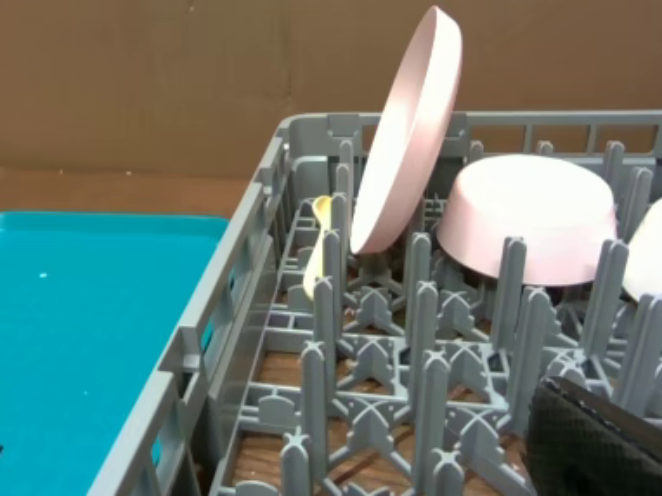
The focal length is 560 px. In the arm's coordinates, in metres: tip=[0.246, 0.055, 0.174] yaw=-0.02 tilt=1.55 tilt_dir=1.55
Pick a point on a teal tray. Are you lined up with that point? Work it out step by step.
Teal tray: at (38, 302)
Where the gripper would land if lowered straight down: below the image
Offset right in the image ≈ -0.192 m
Offset up in the image ≈ 0.301 m
Image right, in the arm's axes = (cos(yaw), sin(yaw)) = (cos(-0.02), sin(-0.02)) = (1.000, -0.020)
Image up, in the arm's axes = (-sin(yaw), cos(yaw)) = (0.020, 1.000)
Move = offset right × image right + offset up × image up = -0.192 × (1.000, -0.020) + 0.301 × (0.020, 1.000) = (-0.186, 0.305) m
Goal = tip + move = (0.246, 0.055) + (-0.186, 0.305) = (0.060, 0.360) m
Length of the move = √((-0.186)² + 0.305²) = 0.357 m
Lined up (within 0.02 m)? 0.357 ≥ 0.02, so no
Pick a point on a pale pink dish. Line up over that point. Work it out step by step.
Pale pink dish: at (430, 96)
Where the gripper would land if lowered straight down: below the image
Offset right in the image ≈ 0.099 m
Offset up in the image ≈ 0.255 m
Image right, in the arm's axes = (cos(yaw), sin(yaw)) = (cos(-0.02), sin(-0.02)) = (1.000, -0.020)
Image up, in the arm's axes = (-sin(yaw), cos(yaw)) = (0.020, 1.000)
Move = offset right × image right + offset up × image up = 0.099 × (1.000, -0.020) + 0.255 × (0.020, 1.000) = (0.104, 0.253) m
Goal = tip + move = (0.246, 0.055) + (0.104, 0.253) = (0.350, 0.308) m
Length of the move = √(0.104² + 0.253²) = 0.274 m
Lined up to begin with (within 0.02 m)? 0.274 ≥ 0.02, so no
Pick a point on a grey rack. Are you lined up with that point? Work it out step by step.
Grey rack: at (427, 325)
Where the gripper would land if lowered straight down: below the image
Offset right in the image ≈ 0.081 m
Offset up in the image ≈ 0.170 m
Image right, in the arm's axes = (cos(yaw), sin(yaw)) = (cos(-0.02), sin(-0.02)) = (1.000, -0.020)
Image up, in the arm's axes = (-sin(yaw), cos(yaw)) = (0.020, 1.000)
Move = offset right × image right + offset up × image up = 0.081 × (1.000, -0.020) + 0.170 × (0.020, 1.000) = (0.084, 0.168) m
Goal = tip + move = (0.246, 0.055) + (0.084, 0.168) = (0.330, 0.223) m
Length of the move = √(0.084² + 0.168²) = 0.188 m
Lined up (within 0.02 m)? 0.188 ≥ 0.02, so no
